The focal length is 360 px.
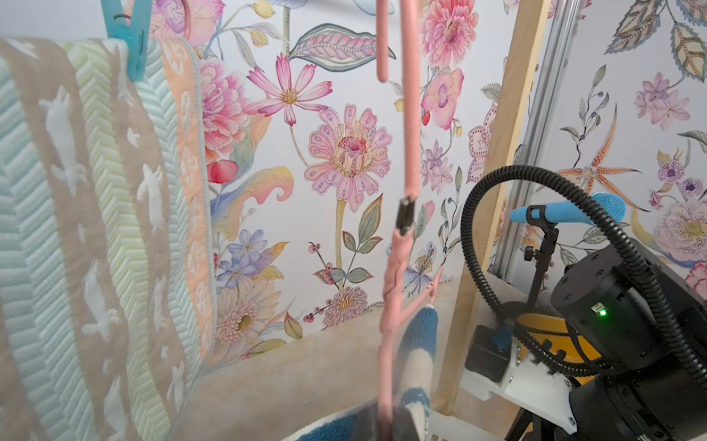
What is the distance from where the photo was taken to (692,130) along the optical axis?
1.865ft

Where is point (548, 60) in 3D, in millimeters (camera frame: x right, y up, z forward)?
(414, 317, 729)

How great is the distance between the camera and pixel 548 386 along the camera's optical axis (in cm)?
26.3

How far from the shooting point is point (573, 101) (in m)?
0.724

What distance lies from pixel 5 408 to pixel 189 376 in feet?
0.614

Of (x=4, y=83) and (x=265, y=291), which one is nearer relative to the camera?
(x=4, y=83)

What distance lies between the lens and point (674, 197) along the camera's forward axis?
0.599 metres

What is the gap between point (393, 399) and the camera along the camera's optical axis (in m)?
0.096

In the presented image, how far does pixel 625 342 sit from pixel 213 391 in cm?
47.5

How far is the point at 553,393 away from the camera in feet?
0.851

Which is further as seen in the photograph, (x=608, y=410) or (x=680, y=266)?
(x=680, y=266)

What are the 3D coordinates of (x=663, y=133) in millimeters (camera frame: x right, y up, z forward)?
(565, 149, 602)

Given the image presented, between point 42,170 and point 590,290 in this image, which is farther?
point 590,290

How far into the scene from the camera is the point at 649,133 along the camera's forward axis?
619 millimetres

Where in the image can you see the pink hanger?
(412,140)

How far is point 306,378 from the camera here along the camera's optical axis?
1.694ft

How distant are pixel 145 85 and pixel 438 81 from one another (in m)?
0.457

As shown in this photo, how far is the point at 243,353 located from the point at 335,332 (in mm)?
148
